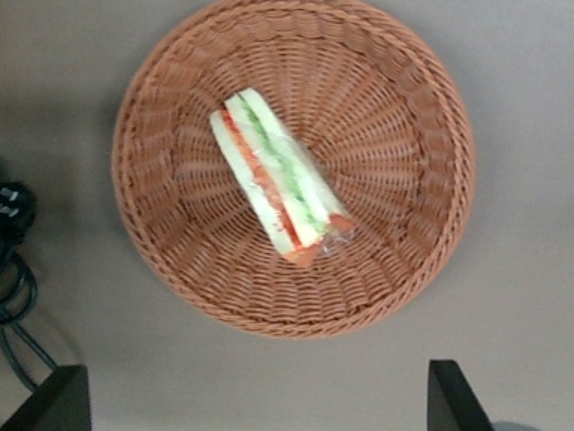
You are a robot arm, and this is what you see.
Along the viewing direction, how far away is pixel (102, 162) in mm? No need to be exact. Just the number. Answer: 541
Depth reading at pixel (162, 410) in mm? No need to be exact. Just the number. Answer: 629
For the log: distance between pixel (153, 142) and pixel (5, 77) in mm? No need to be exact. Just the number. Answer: 148
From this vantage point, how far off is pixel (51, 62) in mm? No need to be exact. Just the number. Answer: 514
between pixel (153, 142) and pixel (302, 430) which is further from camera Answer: pixel (302, 430)
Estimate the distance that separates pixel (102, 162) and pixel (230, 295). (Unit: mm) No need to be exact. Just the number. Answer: 168
